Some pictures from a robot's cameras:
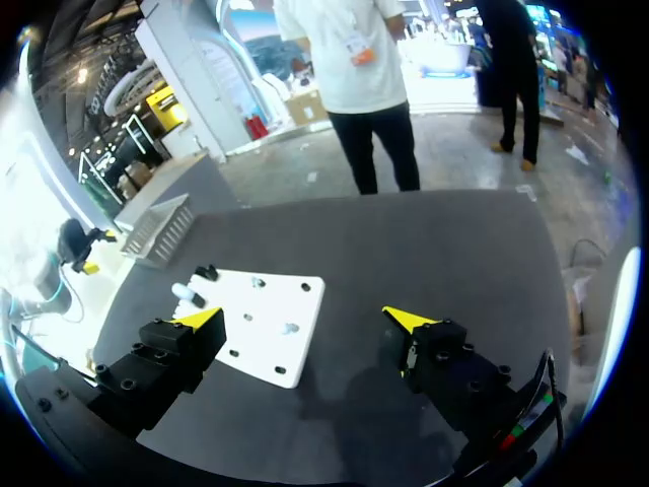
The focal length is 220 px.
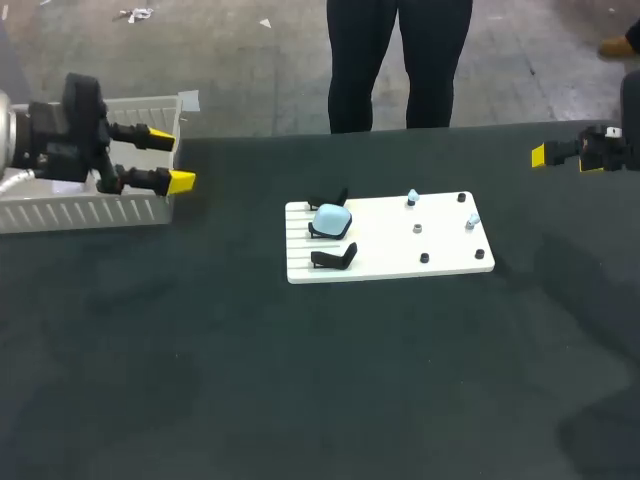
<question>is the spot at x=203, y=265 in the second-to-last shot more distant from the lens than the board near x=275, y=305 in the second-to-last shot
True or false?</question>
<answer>true</answer>
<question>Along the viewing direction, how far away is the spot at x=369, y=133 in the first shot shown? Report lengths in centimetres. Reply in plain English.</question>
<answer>Measured from the camera, the spot at x=369, y=133 in the first shot shown is 87.4 centimetres away.</answer>
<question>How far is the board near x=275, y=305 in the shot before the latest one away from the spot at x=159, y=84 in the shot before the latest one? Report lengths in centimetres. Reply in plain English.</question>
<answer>Going straight from the board near x=275, y=305 in the shot before the latest one to the spot at x=159, y=84 in the shot before the latest one covers 585.2 centimetres.</answer>
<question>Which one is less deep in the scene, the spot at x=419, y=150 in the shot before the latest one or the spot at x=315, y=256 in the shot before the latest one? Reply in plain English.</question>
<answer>Of the spot at x=315, y=256 in the shot before the latest one and the spot at x=419, y=150 in the shot before the latest one, the one nearer the lens is the spot at x=315, y=256 in the shot before the latest one.</answer>
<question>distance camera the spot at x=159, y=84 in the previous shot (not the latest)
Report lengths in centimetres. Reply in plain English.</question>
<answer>The camera sees the spot at x=159, y=84 in the previous shot (not the latest) at a depth of 311.4 centimetres.</answer>
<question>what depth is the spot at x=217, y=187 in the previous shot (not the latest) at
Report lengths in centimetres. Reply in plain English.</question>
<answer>The estimated depth of the spot at x=217, y=187 in the previous shot (not the latest) from the camera is 132.9 centimetres.</answer>
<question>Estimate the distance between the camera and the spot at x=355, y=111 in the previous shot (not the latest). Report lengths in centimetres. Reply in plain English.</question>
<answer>The range from the camera to the spot at x=355, y=111 in the previous shot (not the latest) is 73.0 centimetres.</answer>
